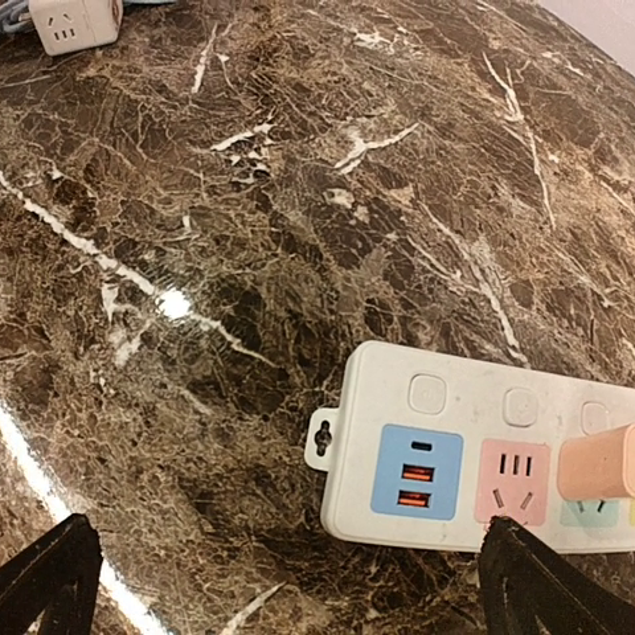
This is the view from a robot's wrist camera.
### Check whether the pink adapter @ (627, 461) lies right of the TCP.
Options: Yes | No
Yes

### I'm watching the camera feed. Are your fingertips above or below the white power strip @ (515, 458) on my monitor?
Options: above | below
below

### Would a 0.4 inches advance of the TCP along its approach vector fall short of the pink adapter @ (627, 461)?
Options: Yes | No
Yes

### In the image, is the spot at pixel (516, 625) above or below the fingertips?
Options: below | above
below

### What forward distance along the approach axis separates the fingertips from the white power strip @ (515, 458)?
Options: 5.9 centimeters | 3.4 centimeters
5.9 centimeters

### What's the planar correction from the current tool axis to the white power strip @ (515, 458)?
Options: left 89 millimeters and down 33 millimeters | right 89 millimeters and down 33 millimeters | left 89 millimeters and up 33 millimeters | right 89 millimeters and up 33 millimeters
right 89 millimeters and down 33 millimeters

